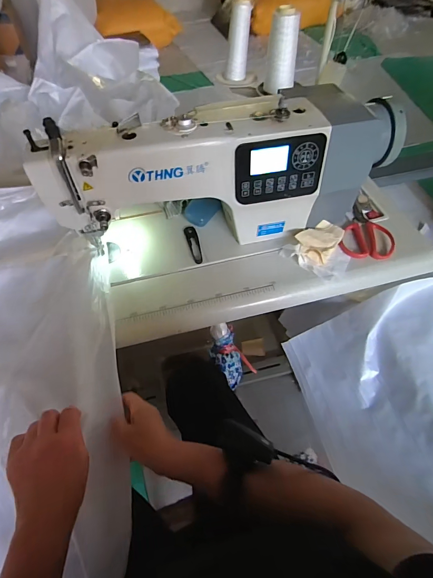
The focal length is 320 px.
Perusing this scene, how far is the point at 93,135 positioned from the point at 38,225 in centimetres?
28.4

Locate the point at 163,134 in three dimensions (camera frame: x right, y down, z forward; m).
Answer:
(-0.080, -0.232, 0.487)

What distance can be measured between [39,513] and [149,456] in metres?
0.134

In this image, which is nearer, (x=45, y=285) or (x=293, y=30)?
(x=45, y=285)

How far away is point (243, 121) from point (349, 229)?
0.326 meters

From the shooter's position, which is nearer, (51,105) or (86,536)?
(86,536)

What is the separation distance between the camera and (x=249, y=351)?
4.224 feet

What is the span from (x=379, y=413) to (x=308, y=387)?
167mm

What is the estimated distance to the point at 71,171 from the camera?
46.4cm

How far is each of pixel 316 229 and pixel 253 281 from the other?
0.185 metres

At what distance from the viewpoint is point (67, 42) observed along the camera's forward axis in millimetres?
1912

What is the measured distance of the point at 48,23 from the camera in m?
1.831

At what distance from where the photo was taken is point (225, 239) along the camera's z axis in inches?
26.37

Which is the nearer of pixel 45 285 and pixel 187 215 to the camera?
pixel 45 285

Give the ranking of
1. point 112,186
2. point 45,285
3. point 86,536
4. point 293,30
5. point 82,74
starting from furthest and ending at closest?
point 82,74, point 293,30, point 45,285, point 112,186, point 86,536

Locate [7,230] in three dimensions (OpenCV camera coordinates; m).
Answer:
(-0.431, -0.121, 0.667)

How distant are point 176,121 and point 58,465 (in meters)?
0.483

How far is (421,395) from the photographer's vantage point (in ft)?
2.290

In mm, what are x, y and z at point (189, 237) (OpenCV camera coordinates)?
(-56, -108, 671)

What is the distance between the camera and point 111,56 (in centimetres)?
202.2

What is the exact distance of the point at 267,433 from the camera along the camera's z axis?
1.073m

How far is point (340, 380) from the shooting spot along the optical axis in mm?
805

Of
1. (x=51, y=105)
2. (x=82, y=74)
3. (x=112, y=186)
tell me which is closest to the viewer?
(x=112, y=186)
